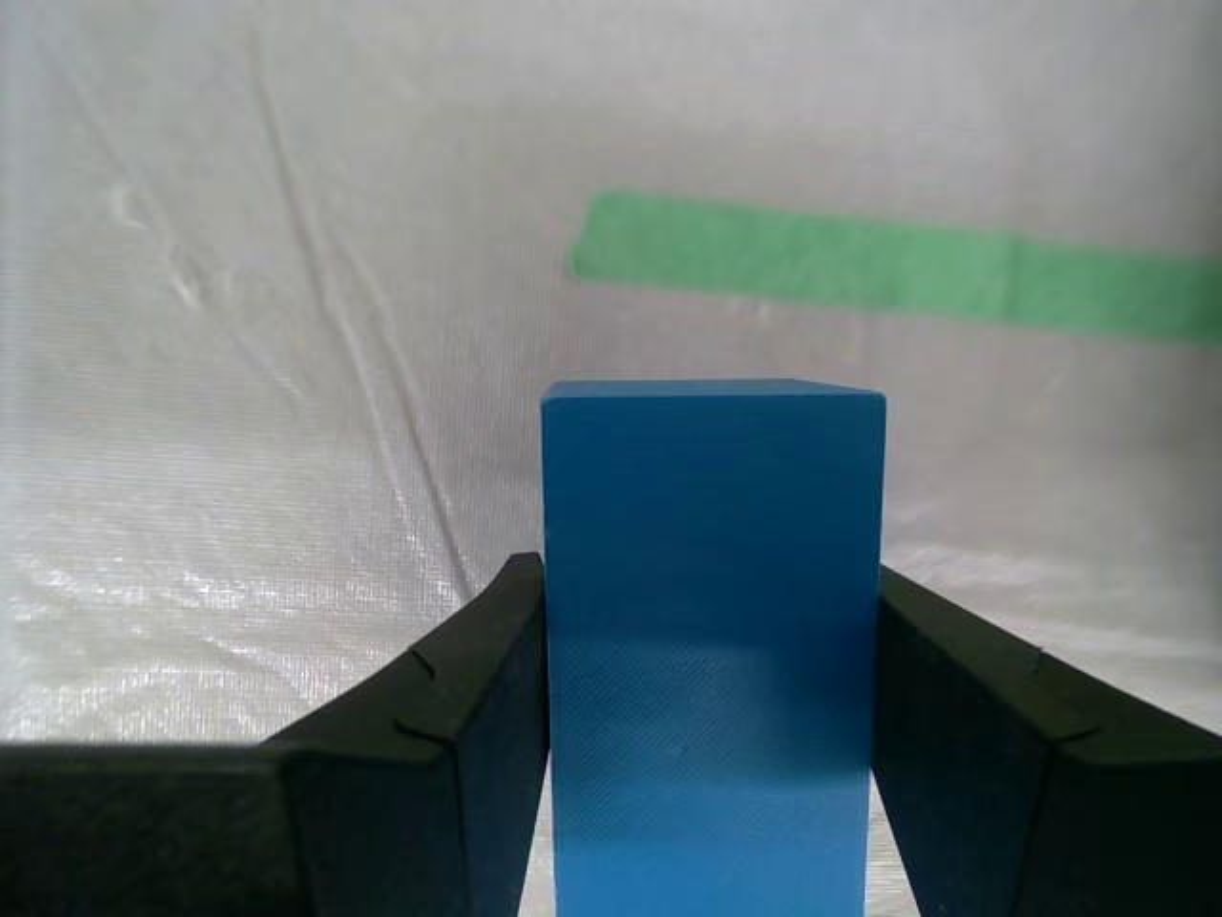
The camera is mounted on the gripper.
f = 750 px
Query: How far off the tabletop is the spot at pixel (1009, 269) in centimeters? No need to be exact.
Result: 0cm
